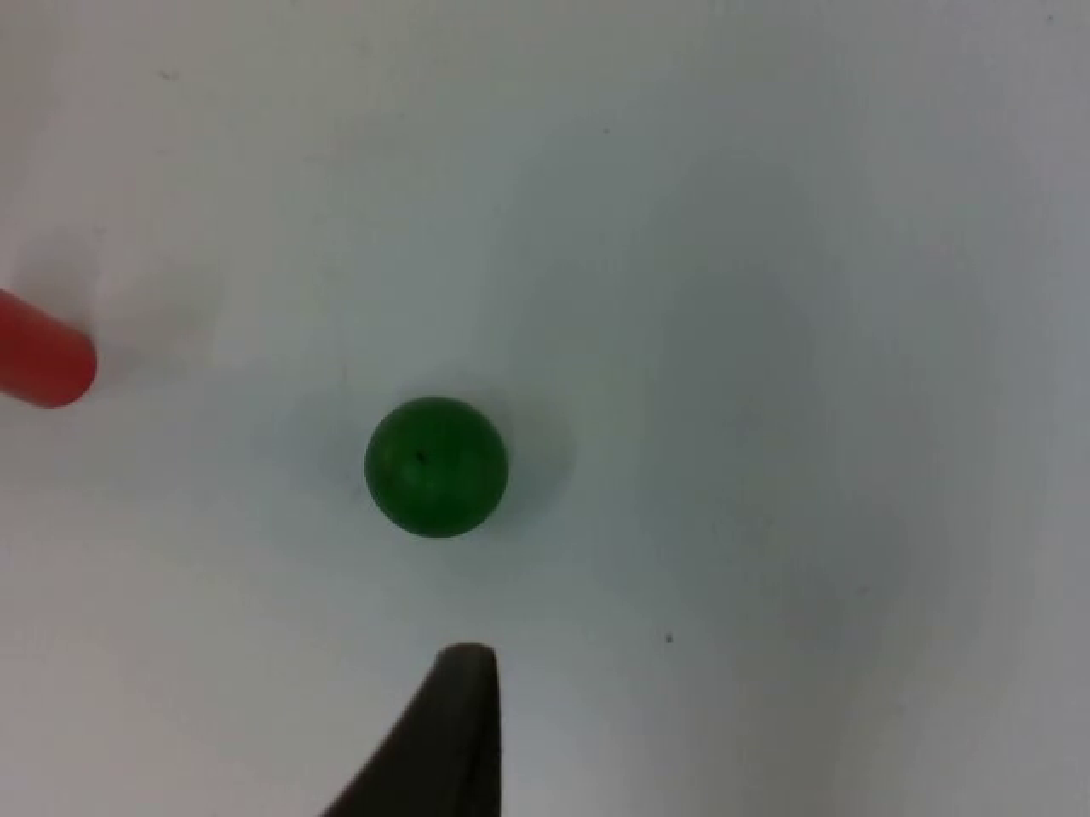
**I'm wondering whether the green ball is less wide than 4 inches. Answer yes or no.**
Yes

